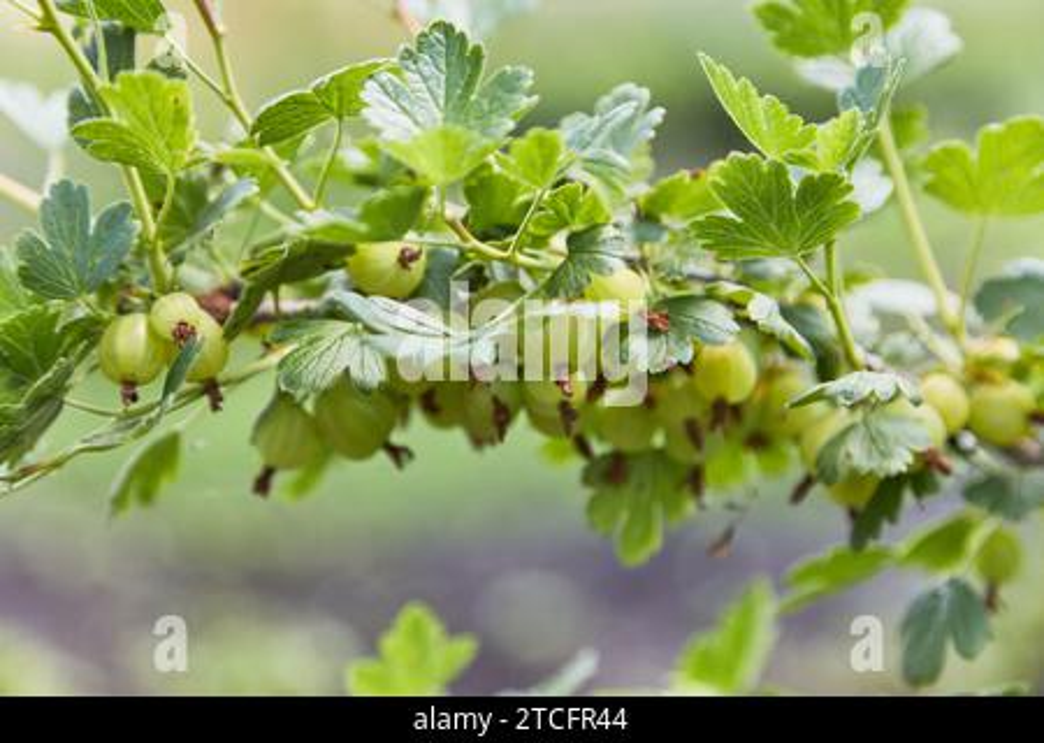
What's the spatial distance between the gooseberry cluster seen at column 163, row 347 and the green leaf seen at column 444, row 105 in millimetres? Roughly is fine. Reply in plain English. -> A straight line from the gooseberry cluster seen at column 163, row 347 to the green leaf seen at column 444, row 105 would be 83 millimeters long.
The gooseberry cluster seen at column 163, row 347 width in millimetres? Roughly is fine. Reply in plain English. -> To grasp the gooseberry cluster seen at column 163, row 347, the gripper must open about 27 millimeters.
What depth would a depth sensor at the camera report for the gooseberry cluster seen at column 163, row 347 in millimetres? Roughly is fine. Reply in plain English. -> The distance between the lens and the gooseberry cluster seen at column 163, row 347 is 475 millimeters.
